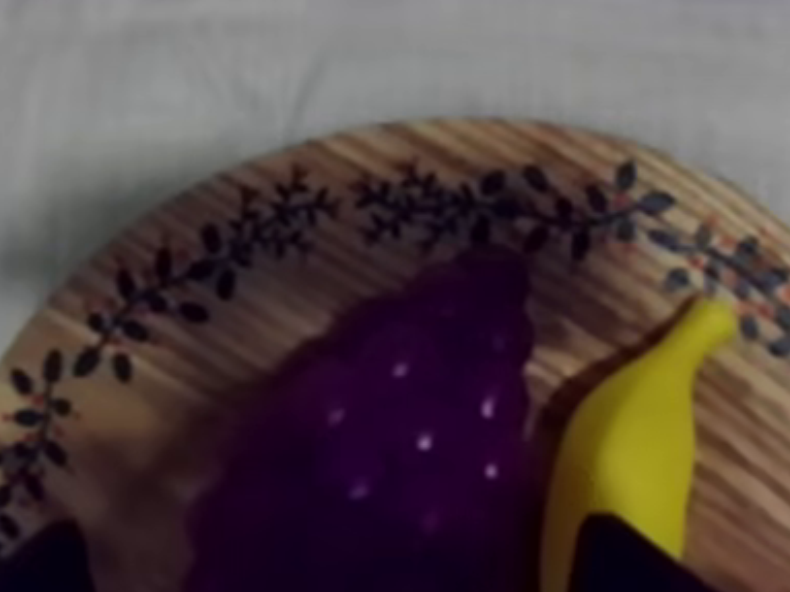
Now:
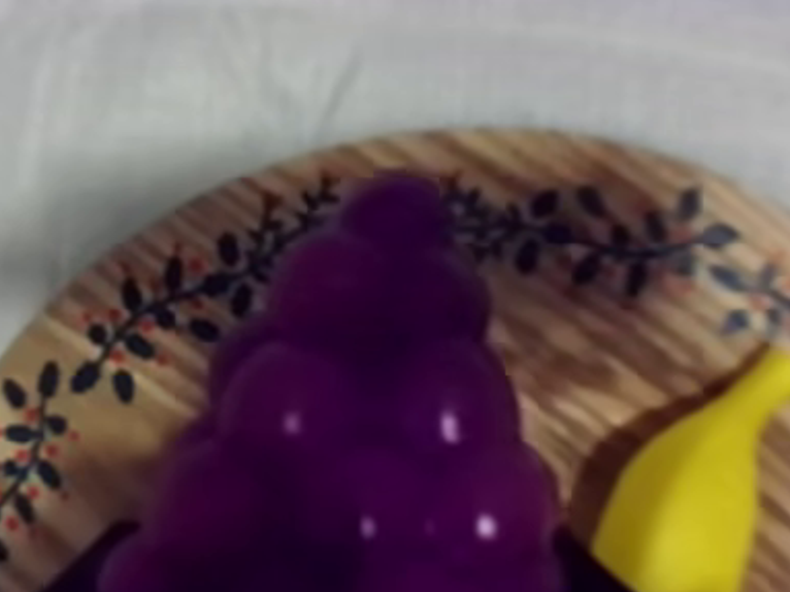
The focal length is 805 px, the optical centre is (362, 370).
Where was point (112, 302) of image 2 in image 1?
[108, 291]
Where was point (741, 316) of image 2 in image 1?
[681, 274]
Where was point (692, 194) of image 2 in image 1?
[628, 167]
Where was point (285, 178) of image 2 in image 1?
[260, 173]
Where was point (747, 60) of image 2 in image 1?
[679, 42]
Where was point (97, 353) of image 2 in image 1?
[97, 339]
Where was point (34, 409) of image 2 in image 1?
[40, 394]
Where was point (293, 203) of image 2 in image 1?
[268, 195]
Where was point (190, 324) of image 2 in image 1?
[180, 308]
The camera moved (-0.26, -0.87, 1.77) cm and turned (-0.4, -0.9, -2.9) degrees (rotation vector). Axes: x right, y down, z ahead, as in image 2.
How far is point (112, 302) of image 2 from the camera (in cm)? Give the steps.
In image 1: (108, 291)
Lens distortion: too large to triangulate
Depth ≈ 17.7 cm
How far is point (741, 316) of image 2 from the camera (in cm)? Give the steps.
In image 1: (681, 274)
Lens distortion: too large to triangulate
Depth ≈ 16.2 cm
